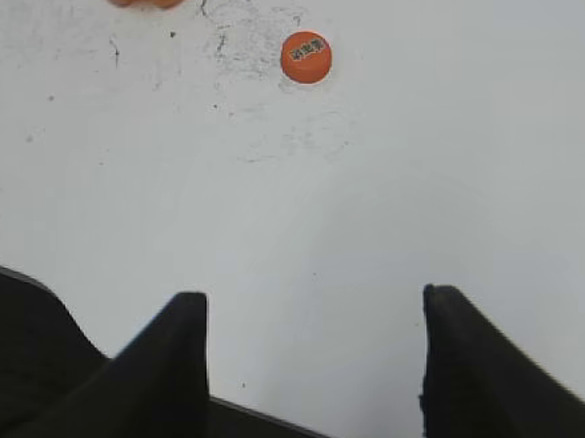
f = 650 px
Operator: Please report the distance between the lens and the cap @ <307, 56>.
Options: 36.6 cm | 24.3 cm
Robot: 36.6 cm
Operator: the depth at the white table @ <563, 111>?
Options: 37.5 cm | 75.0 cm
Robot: 37.5 cm
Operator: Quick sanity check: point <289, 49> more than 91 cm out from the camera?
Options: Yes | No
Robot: No
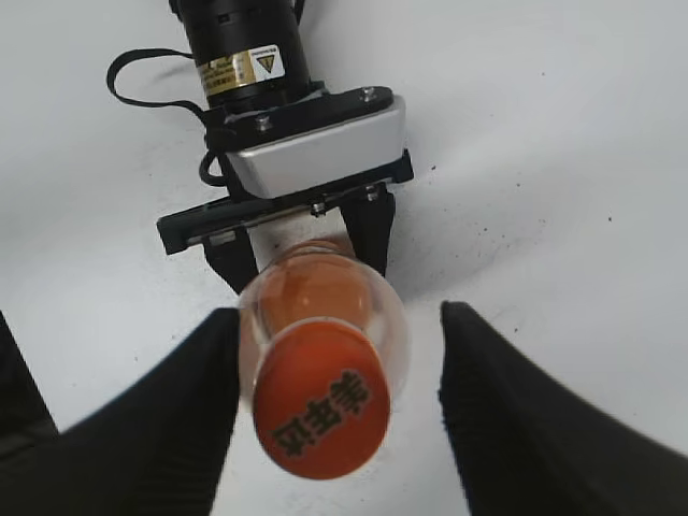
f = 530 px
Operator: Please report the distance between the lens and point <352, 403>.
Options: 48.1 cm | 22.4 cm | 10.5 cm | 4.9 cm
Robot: 10.5 cm
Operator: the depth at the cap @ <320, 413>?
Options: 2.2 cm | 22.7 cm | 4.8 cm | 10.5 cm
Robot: 10.5 cm
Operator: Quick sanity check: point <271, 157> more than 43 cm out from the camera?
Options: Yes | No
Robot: No
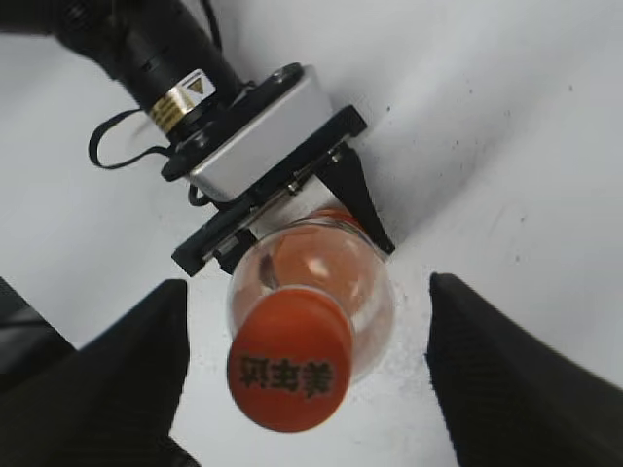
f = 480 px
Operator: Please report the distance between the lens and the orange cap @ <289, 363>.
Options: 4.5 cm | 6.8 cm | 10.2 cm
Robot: 10.2 cm
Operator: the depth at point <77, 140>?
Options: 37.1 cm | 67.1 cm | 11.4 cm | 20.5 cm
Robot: 37.1 cm
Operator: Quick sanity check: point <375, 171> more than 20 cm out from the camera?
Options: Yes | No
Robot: Yes
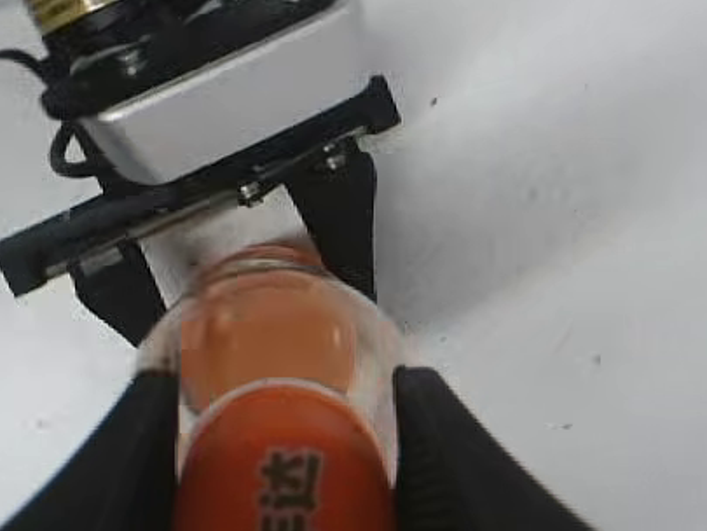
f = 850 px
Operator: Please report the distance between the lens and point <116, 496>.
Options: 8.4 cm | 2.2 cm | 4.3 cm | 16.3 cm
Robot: 8.4 cm
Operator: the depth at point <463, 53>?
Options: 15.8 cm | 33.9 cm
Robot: 33.9 cm
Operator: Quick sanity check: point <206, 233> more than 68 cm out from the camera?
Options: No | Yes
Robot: No
